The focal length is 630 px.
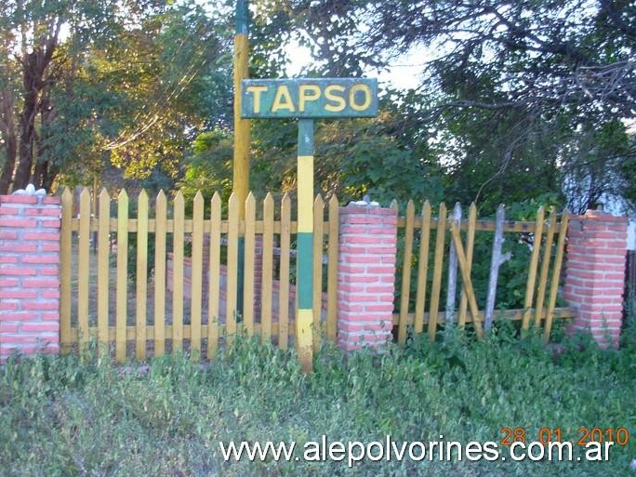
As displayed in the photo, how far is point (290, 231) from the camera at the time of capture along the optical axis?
5319mm

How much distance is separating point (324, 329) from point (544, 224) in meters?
2.49

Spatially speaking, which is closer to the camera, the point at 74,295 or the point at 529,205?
the point at 529,205

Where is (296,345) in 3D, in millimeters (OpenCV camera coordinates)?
(-175, 856, 5073)

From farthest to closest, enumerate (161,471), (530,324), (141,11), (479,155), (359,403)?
(141,11)
(479,155)
(530,324)
(359,403)
(161,471)

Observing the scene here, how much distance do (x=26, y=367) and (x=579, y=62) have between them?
24.1ft

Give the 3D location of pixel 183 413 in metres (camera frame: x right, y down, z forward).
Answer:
(-0.83, 1.08, 3.91)

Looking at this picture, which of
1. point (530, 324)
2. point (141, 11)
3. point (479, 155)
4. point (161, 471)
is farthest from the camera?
point (141, 11)

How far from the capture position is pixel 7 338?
15.3 ft

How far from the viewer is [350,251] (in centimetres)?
526

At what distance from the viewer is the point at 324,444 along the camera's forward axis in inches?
146

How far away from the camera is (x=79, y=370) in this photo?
447cm

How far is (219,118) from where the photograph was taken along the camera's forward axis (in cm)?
2070

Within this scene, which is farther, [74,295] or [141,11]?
[141,11]

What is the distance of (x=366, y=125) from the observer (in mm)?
7538

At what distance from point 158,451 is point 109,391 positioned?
799 mm

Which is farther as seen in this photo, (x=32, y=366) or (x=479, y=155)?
(x=479, y=155)

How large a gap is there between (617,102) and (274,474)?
636cm

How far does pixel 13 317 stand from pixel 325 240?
297cm

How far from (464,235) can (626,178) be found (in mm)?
3568

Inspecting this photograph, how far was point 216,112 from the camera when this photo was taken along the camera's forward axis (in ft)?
57.9

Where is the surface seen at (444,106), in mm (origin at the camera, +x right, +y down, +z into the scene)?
(1622, -1688, 8128)

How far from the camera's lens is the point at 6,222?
4.64 metres
